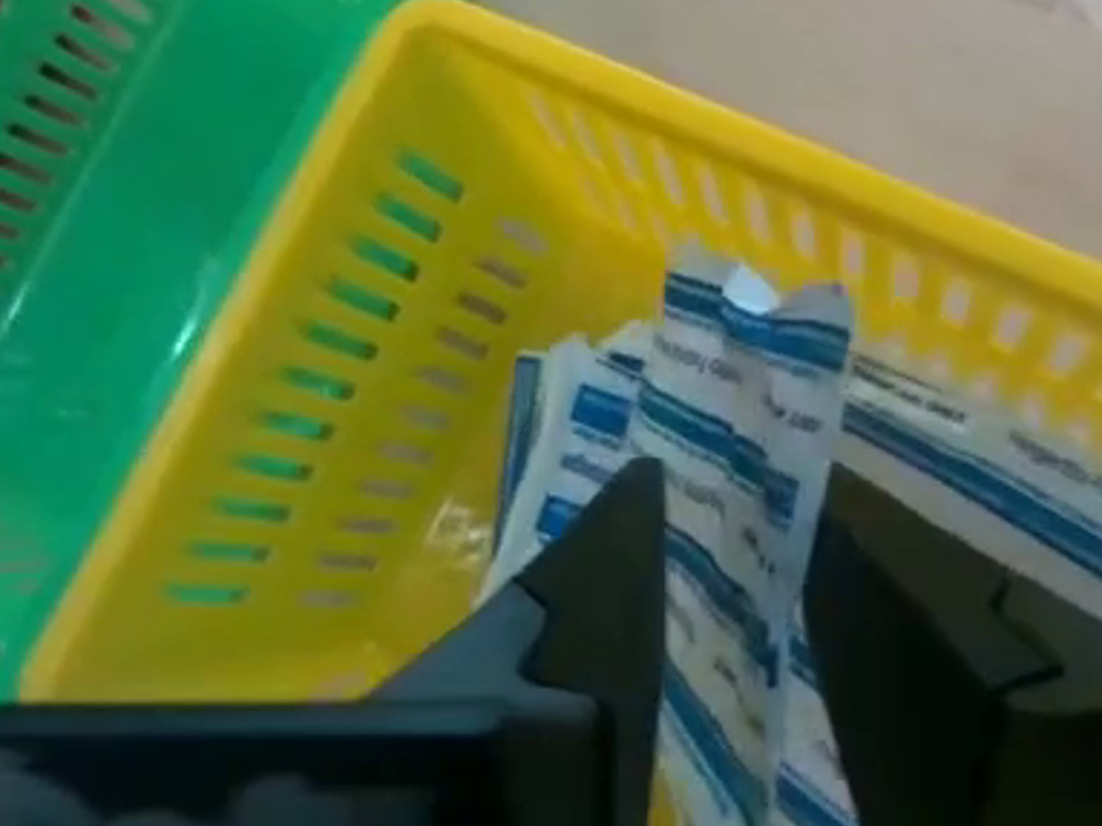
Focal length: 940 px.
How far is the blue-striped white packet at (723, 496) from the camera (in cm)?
12.4
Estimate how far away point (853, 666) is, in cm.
8.6
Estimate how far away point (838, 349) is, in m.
0.114
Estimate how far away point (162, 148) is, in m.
0.206
